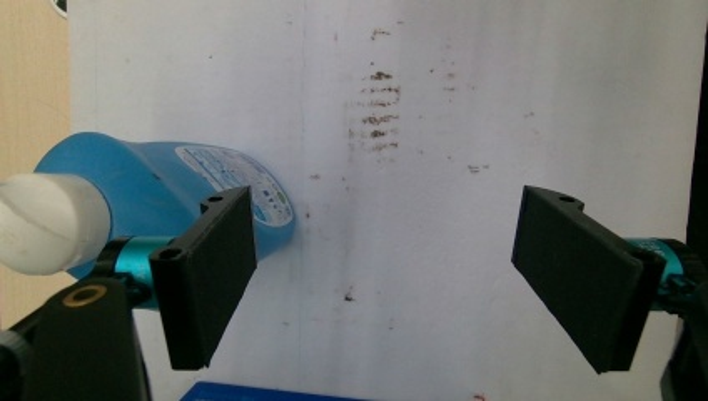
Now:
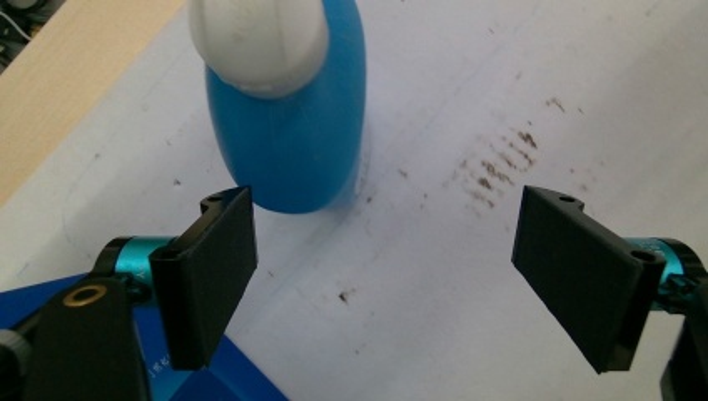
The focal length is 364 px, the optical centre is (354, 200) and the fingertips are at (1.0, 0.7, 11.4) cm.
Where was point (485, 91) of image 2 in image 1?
[321, 69]
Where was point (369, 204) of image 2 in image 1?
[310, 218]
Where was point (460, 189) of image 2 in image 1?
[363, 153]
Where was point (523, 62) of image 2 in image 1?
[331, 23]
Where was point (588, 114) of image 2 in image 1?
[407, 20]
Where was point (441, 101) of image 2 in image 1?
[297, 103]
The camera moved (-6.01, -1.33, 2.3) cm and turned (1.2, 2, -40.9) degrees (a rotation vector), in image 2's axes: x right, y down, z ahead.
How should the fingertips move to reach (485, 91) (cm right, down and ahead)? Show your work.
Same point in image 1: (321, 69)
Lens distortion: small
Corrected for the turn = (321, 69) rotated by (-1.2, -2, 40.9) degrees = (400, 83)
Disparity in x = 400 - 485 = -85 px
Pixels from centre = 400 - 354 = 46 px
Depth = (focal length * move right - pixels from centre * move ahead) / disparity = (364 * (-6.01) - 46 * 2.3) / (-85) = (-2187.64 - 105.8) / (-85) = -2293.44 / (-85) = 27.0 cm
Right of the camera = (x - centre x) * depth / focal length = (485 - 354) * 27.0 / 364 = 9.7 cm
Down from the camera = (y - centre y) * depth / focal length = (91 - 200) * 27.0 / 364 = -8.1 cm
From the fingertips = (right, down, depth) - fingertips = (9.7, -8.1, 27.0) - (1.0, 0.7, 11.4) = (8.7, -8.8, 15.6) cm
Is that point where the fingertips would close? no
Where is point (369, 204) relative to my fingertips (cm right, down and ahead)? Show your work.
Same point in image 1: (310, 218)
Lens distortion: small
Corrected for the turn = (310, 218) rotated by (-1.2, -2, 40.9) degrees = (294, 187)
Disparity in x = 294 - 369 = -75 px
Pixels from centre = 294 - 354 = -60 px
Depth = (focal length * move right - pixels from centre * move ahead) / disparity = (364 * (-6.01) - (-60) * 2.3) / (-75) = (-2187.64 - (-138)) / (-75) = -2049.64 / (-75) = 27.3 cm
Right of the camera = (x - centre x) * depth / focal length = (369 - 354) * 27.3 / 364 = 1.1 cm
Down from the camera = (y - centre y) * depth / focal length = (204 - 200) * 27.3 / 364 = 0.3 cm
From the fingertips = (right, down, depth) - fingertips = (1.1, 0.3, 27.3) - (1.0, 0.7, 11.4) = (0.1, -0.4, 15.9) cm
Is that point where the fingertips would close? no
